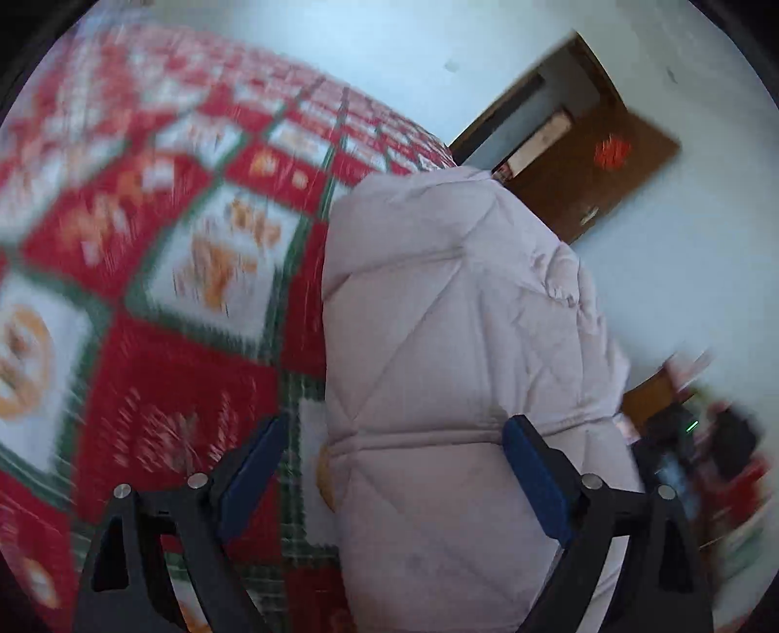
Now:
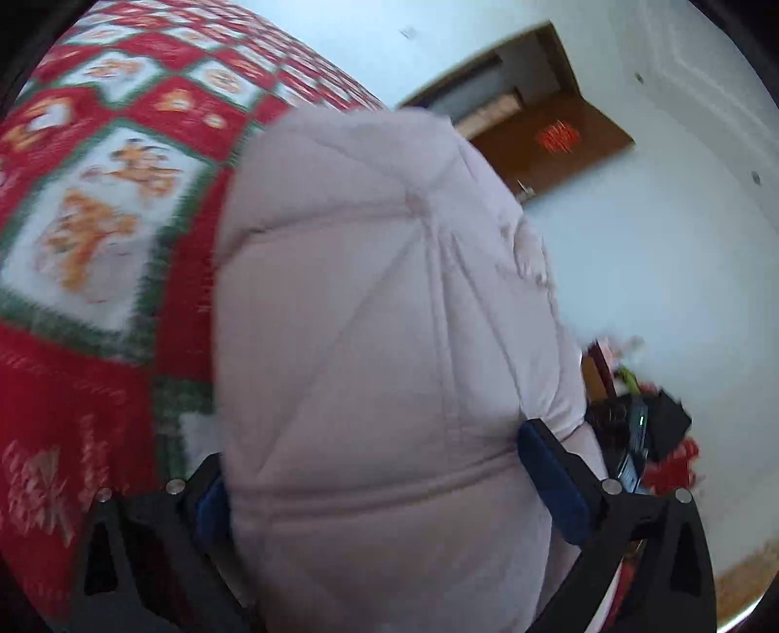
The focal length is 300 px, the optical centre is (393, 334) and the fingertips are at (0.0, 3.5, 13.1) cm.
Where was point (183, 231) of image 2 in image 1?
[292, 269]
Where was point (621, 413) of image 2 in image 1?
[673, 423]
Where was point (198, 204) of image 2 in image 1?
[300, 249]
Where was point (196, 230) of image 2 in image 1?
[301, 269]
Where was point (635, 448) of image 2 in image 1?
[685, 458]
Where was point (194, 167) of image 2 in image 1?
[293, 220]
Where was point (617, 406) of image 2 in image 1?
[669, 416]
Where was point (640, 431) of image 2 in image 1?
[690, 441]
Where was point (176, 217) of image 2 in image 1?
[286, 260]
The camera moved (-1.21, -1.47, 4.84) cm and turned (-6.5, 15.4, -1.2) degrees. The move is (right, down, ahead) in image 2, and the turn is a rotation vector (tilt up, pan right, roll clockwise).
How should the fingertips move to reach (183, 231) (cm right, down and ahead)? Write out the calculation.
In image 1: (292, 269)
Lens distortion: too large to triangulate
Depth by eye ≈ 11.4 cm
Right of the camera ≈ -10.3 cm
Down from the camera ≈ -5.1 cm
Offset = (right, down, depth) - fingertips = (-10.3, -5.1, 11.4) - (0.0, 3.5, 13.1) = (-10.3, -8.6, -1.7) cm
Would closing now pinch that exact spot? no
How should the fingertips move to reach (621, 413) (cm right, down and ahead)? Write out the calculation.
In image 1: (673, 423)
Lens distortion: too large to triangulate
Depth by eye ≈ 23.1 cm
Right of the camera ≈ 23.2 cm
Down from the camera ≈ 8.0 cm
Offset = (right, down, depth) - fingertips = (23.2, 8.0, 23.1) - (0.0, 3.5, 13.1) = (23.2, 4.5, 10.0) cm
Would closing now pinch that exact spot? no
